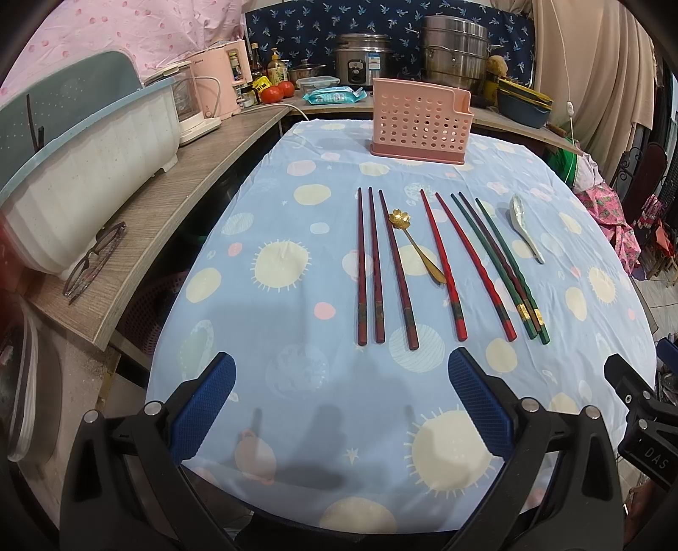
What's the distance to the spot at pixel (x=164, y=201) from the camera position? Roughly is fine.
306 millimeters
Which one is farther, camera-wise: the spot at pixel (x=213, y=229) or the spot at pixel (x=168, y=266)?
The spot at pixel (x=168, y=266)
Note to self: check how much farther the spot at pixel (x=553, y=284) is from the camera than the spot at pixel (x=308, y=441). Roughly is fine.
79 millimeters
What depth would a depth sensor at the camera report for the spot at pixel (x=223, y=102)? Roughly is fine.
577 millimeters
